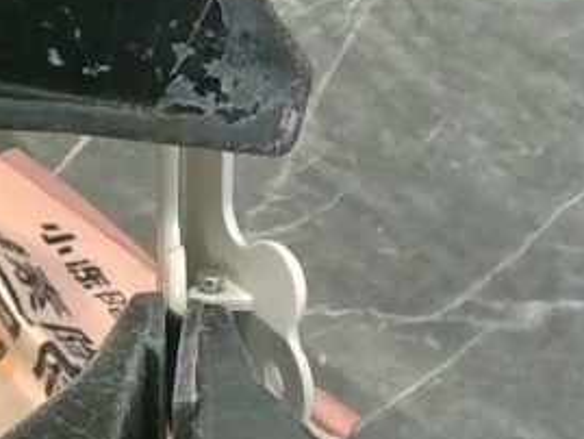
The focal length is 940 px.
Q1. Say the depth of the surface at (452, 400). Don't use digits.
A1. eighteen inches

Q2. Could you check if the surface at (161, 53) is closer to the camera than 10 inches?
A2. yes

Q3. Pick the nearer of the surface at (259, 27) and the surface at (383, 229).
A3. the surface at (259, 27)

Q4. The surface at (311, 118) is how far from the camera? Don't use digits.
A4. twenty inches

